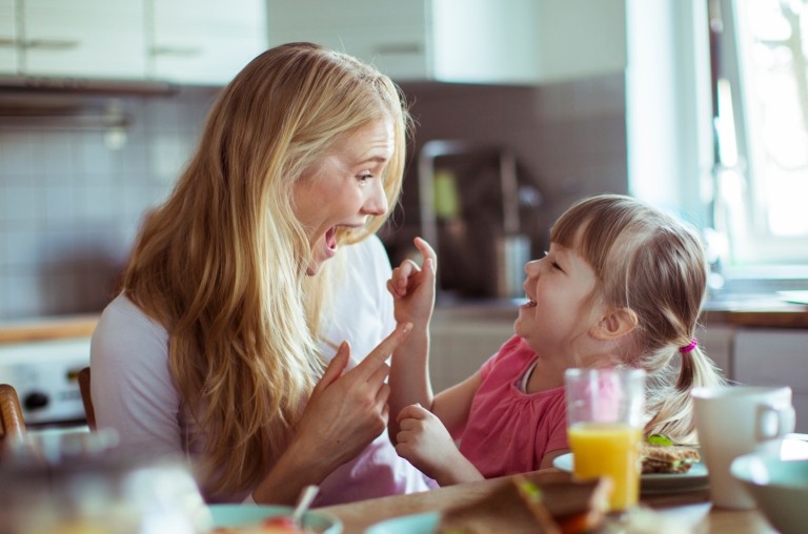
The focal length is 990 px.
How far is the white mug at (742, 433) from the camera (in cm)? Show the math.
Edge pixels: (742, 386), (742, 509)
Physical span ≈ 12.4 cm
Span in the image = 509 − 386 = 123 px
Depth = focal length × physical span / span in the image = 990 × 12.4 / 123 = 99.8 cm
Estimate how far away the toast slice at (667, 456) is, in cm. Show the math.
Edge pixels: (642, 455), (699, 455)
Physical span ≈ 6.4 cm
Span in the image = 699 − 642 = 57 px
Depth = focal length × physical span / span in the image = 990 × 6.4 / 57 = 111.2 cm
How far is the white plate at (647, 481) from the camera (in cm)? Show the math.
Edge pixels: (556, 468), (708, 479)
Physical span ≈ 16.8 cm
Span in the image = √((708 − 556)² + (479 − 468)²) = 152 px
Depth = focal length × physical span / span in the image = 990 × 16.8 / 152 = 109.4 cm
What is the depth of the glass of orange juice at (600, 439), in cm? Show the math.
Edge pixels: (611, 367), (611, 511)
Physical span ≈ 13.8 cm
Span in the image = 511 − 367 = 144 px
Depth = focal length × physical span / span in the image = 990 × 13.8 / 144 = 94.9 cm
